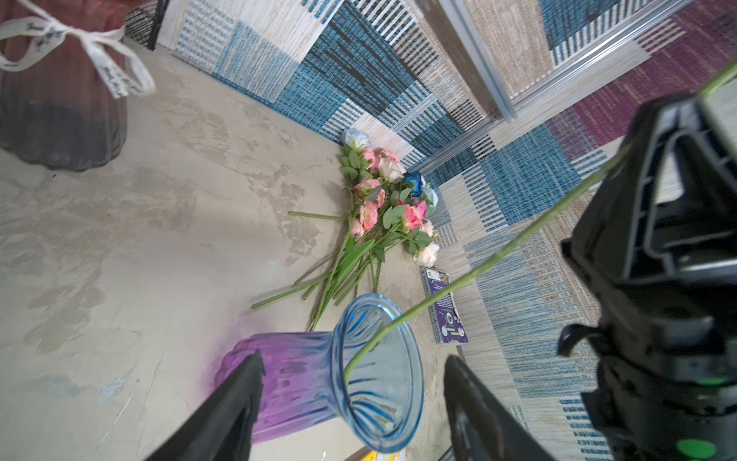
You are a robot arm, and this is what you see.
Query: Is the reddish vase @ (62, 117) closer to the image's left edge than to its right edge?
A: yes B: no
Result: A: yes
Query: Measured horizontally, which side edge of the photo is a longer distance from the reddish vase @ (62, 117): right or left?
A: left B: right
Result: B: right
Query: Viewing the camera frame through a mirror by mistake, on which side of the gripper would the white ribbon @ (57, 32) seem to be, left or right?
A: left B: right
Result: B: right
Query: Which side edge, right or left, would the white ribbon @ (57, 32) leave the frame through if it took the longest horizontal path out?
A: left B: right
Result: B: right
